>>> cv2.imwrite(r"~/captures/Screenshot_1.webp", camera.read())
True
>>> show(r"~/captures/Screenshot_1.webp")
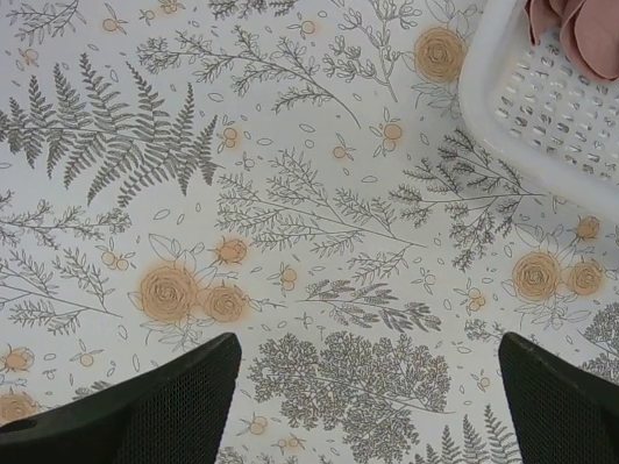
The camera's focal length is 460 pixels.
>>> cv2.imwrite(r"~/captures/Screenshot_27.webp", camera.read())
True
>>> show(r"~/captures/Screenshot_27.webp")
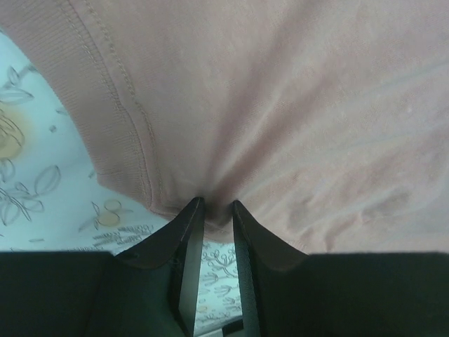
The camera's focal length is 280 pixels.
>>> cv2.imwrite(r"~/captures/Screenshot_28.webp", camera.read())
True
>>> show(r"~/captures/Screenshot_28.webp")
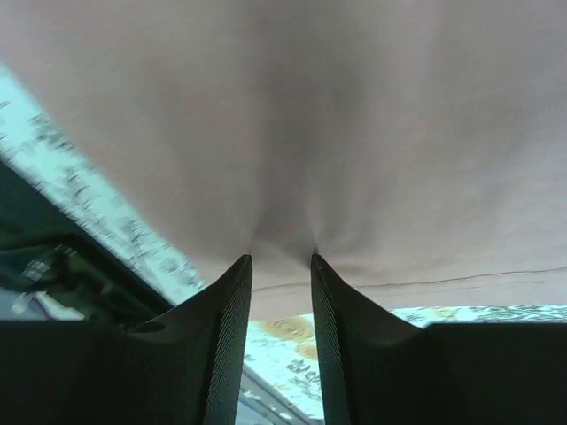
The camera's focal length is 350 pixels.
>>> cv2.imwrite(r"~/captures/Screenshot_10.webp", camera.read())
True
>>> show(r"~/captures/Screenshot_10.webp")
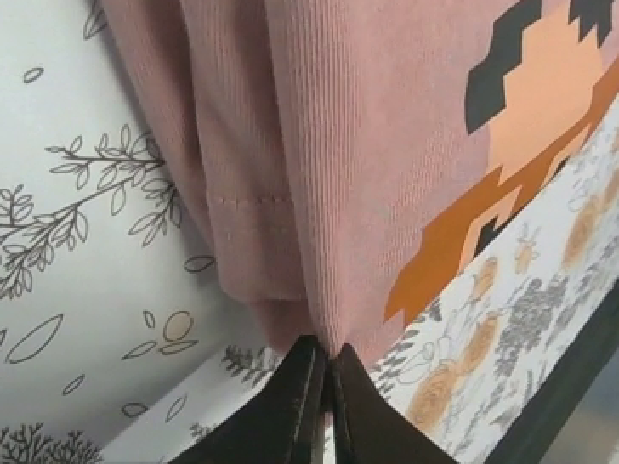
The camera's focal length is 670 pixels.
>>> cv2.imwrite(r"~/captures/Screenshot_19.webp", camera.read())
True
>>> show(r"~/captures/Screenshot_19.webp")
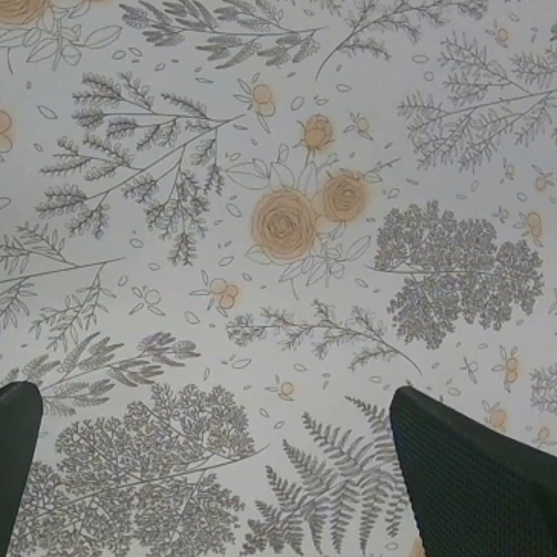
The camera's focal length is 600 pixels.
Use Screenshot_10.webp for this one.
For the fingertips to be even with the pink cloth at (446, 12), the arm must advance 3.1 cm.
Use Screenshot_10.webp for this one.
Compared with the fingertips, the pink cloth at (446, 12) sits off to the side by 2.2 cm right.
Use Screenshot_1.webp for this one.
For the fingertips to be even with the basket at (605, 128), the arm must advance 23.4 cm.
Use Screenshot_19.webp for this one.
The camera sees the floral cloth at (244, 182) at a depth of 32.7 cm.
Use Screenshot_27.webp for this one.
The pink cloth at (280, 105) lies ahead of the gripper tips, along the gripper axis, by 1.9 cm.
